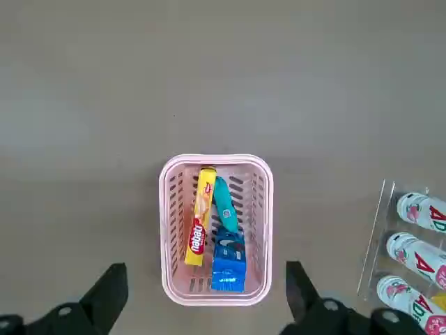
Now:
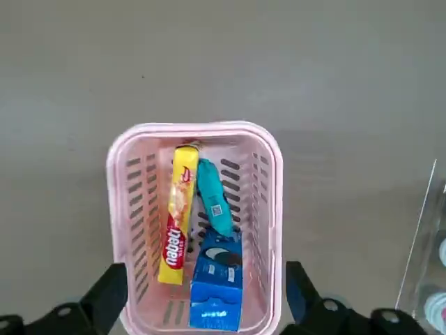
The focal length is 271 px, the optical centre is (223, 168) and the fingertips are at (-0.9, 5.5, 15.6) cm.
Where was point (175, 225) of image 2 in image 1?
[199, 222]
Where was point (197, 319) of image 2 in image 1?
[216, 284]
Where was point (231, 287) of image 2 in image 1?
[239, 262]
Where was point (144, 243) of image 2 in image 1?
[176, 236]
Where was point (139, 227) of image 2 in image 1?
[174, 224]
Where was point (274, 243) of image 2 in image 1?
[267, 234]
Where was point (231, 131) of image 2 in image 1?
[239, 161]
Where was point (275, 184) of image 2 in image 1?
[268, 195]
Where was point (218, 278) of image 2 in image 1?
[230, 257]
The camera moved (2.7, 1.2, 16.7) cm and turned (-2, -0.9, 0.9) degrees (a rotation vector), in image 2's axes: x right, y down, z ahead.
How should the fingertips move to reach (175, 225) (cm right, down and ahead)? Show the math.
Same point in image 1: (199, 222)
Lens distortion: small
Without the rotation = (199, 222) rotated by (2, 0.9, -0.9) degrees = (204, 213)
Parallax in x = 204 - 175 = 29 px
Pixels from centre = 204 - 223 = -19 px
Depth = (focal length × move right - pixels from centre × move ahead) / parallax = (271 × 2.7 - (-19) × 16.7) / 29 = (731.7 - (-317.3)) / 29 = 1049 / 29 = 36.2 cm
Right of the camera = (x - centre x) × depth / focal length = (175 - 223) × 36.2 / 271 = -6.4 cm
Down from the camera = (y - centre y) × depth / focal length = (225 - 168) × 36.2 / 271 = 7.6 cm
From the fingertips = (right, down, depth) - fingertips = (-6.4, 7.6, 36.2) - (-0.9, 5.5, 15.6) = (-5.5, 2.1, 20.6) cm
Between the fingers? no
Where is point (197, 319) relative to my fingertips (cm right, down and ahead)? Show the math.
Same point in image 1: (216, 284)
Lens distortion: small
Without the rotation = (216, 284) rotated by (2, 0.9, -0.9) degrees = (222, 273)
Parallax in y = 273 - 319 = -46 px
Pixels from centre = 273 - 168 = 105 px
Depth = (focal length × move down - pixels from centre × move ahead) / parallax = (271 × 1.2 - 105 × 16.7) / (-46) = (325.2 - 1753.5) / (-46) = -1428.3 / (-46) = 31.1 cm
Right of the camera ≈ -3.0 cm
Down from the camera ≈ 17.5 cm
From the fingertips = (right, down, depth) - fingertips = (-3.0, 17.5, 31.1) - (-0.9, 5.5, 15.6) = (-2.1, 12.0, 15.5) cm
Between the fingers? no
